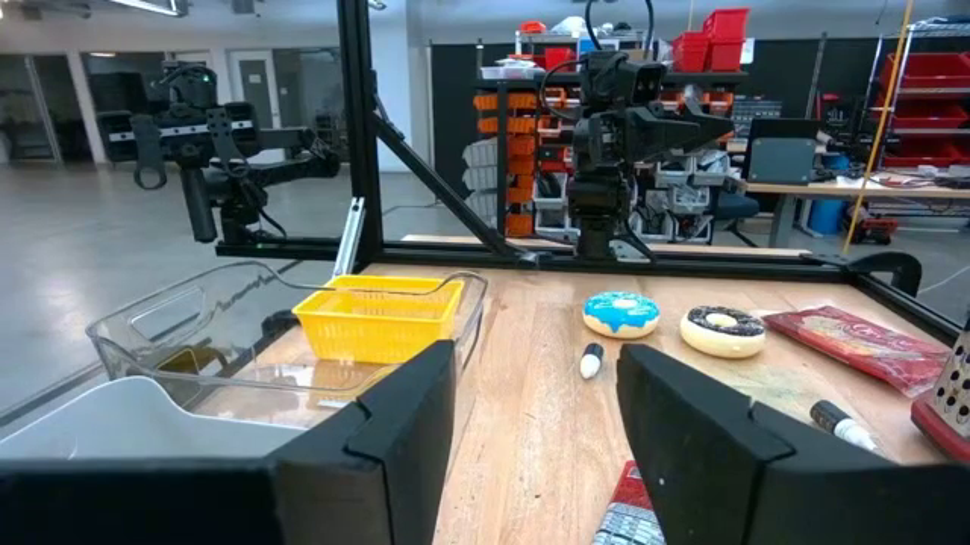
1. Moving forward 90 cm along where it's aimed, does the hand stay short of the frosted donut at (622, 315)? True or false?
False
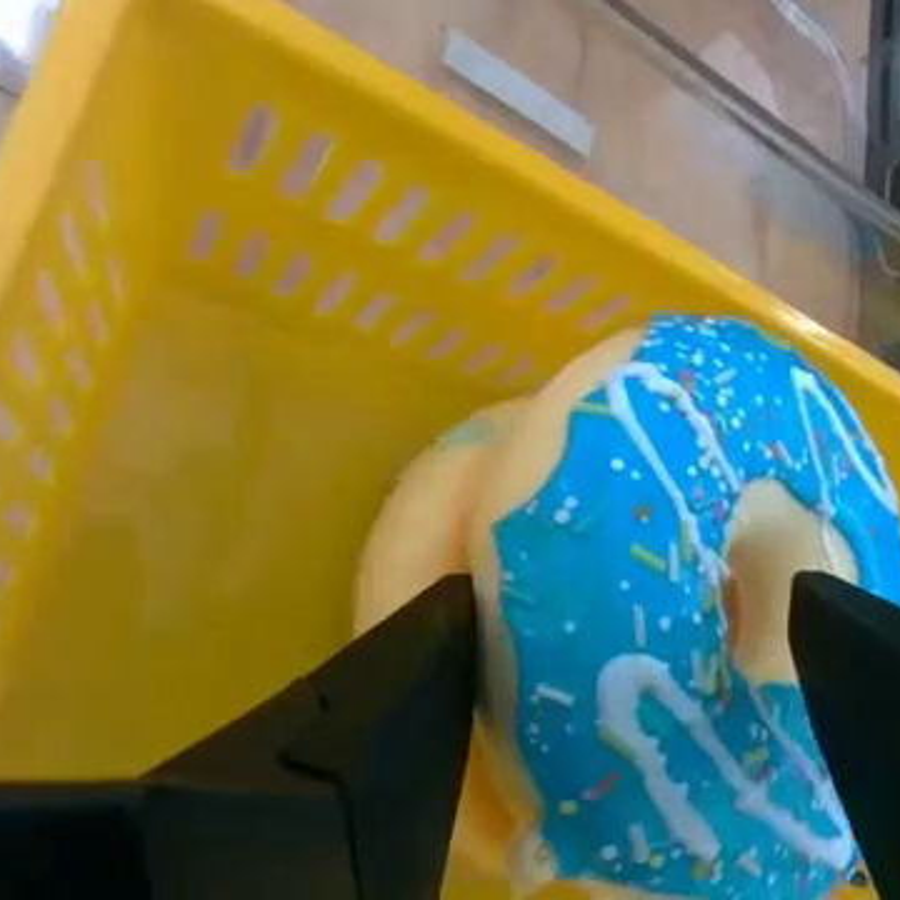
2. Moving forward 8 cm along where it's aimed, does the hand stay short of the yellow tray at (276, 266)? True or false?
False
